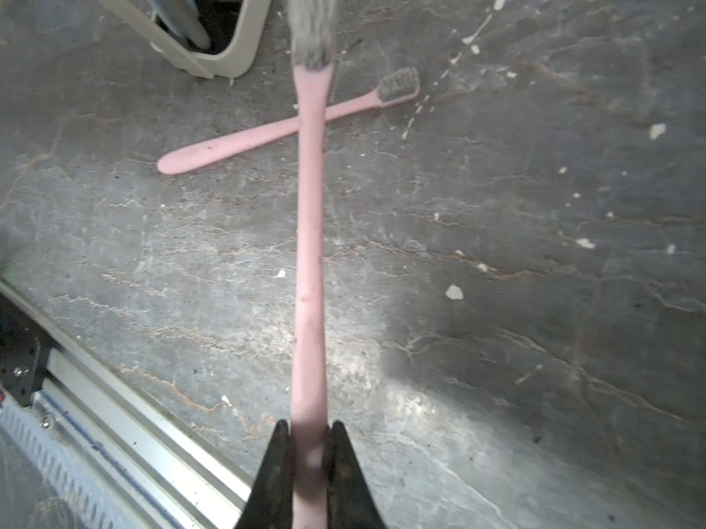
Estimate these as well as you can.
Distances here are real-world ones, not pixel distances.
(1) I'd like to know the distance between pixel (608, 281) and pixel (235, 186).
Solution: Around 200 mm.
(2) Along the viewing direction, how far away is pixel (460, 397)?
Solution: Around 155 mm.
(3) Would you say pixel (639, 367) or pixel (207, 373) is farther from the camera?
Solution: Pixel (207, 373).
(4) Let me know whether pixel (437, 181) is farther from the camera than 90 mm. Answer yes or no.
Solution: Yes.
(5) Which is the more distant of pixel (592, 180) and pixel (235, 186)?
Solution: Pixel (235, 186).
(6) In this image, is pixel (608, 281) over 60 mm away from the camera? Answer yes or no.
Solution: Yes.
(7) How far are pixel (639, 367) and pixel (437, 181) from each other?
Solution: Around 110 mm.
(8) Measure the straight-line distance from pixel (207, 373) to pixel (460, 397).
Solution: Around 159 mm.
